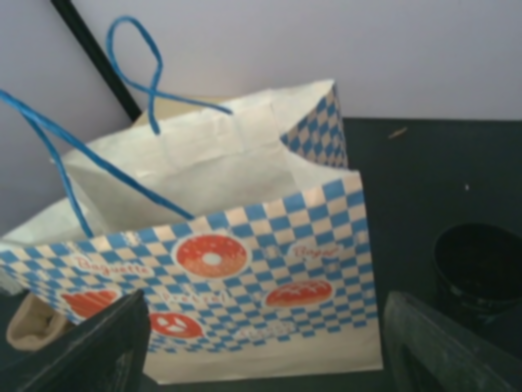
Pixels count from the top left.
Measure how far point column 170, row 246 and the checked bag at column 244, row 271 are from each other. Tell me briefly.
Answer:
I'd say 5.3 cm.
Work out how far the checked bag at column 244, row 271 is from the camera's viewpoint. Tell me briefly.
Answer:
Approximately 22.0 cm.
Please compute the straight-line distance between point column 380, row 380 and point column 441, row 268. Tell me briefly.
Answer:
~14.1 cm
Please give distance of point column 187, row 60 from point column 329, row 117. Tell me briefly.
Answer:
I get 57.6 cm.
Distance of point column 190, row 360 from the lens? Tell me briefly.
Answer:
I'd say 33.4 cm.
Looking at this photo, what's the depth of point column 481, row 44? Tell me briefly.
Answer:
It's roughly 48.5 cm from the lens.
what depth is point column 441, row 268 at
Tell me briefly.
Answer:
Roughly 36.4 cm.
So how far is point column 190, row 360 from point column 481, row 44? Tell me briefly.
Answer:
Around 59.0 cm, point to point.
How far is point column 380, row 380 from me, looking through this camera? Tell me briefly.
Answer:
34.6 cm or so.
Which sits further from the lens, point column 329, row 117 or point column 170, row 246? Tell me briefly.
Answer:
Point column 329, row 117 is the more distant one.
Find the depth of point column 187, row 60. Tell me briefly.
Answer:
It's about 73.5 cm away.
